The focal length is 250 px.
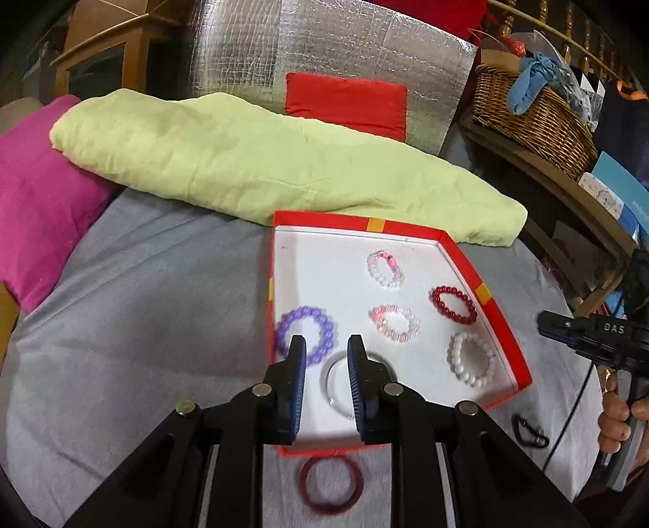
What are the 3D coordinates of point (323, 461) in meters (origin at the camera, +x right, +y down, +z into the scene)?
(0.000, 0.135, 0.147)

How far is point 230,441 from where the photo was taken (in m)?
0.052

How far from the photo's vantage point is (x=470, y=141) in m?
0.822

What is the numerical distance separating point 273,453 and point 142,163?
0.332 meters

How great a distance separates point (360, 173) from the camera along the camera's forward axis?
33.6 cm

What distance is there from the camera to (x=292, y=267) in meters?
0.274

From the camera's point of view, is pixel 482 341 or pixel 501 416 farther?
pixel 482 341

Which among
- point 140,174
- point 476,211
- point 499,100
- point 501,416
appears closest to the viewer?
point 501,416

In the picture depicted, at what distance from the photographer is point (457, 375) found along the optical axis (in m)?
0.212

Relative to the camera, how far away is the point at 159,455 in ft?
0.144

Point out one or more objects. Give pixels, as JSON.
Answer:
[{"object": "dark red bead bracelet", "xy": [453, 305]}, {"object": "purple bead bracelet", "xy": [305, 329]}, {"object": "clear bangle", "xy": [337, 386]}, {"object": "dark red bangle", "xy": [331, 483]}, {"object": "white pearl bracelet", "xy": [473, 360]}, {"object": "black hair tie", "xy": [527, 433]}]

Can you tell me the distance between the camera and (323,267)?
283 millimetres

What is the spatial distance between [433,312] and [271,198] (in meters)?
0.238

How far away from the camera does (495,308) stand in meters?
0.259

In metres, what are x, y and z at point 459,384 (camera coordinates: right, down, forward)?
(0.135, 0.105, 0.205)

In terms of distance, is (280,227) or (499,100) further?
(499,100)

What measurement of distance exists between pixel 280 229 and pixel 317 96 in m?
0.611

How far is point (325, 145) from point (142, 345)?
0.350m
